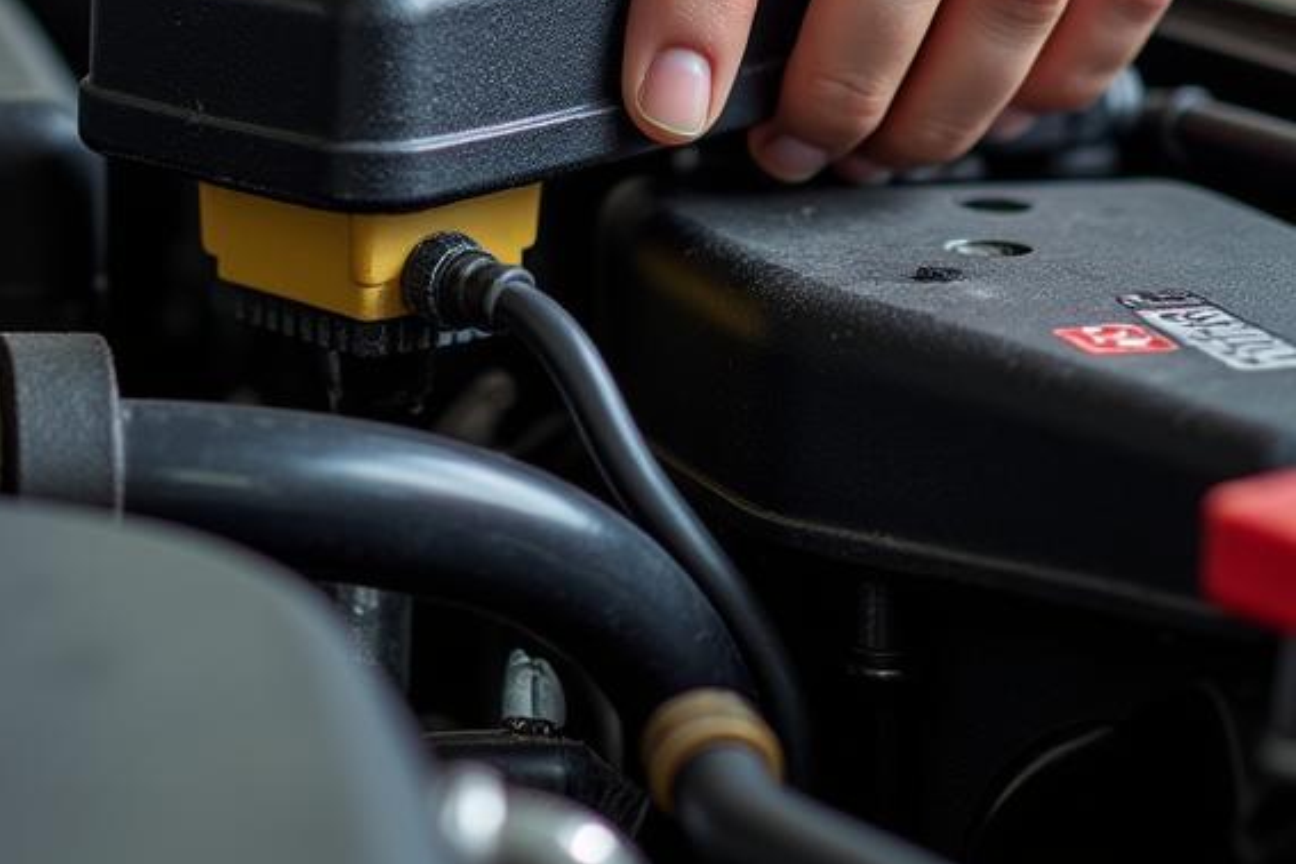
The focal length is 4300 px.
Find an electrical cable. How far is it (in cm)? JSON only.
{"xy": [611, 446], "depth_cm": 78.9}
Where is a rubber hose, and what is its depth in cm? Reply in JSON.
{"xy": [437, 531], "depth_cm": 75.3}
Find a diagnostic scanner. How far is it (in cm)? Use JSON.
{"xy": [403, 46], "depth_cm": 82.2}
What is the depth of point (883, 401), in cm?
78.4
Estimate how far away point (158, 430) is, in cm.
75.5
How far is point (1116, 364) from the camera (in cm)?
76.6
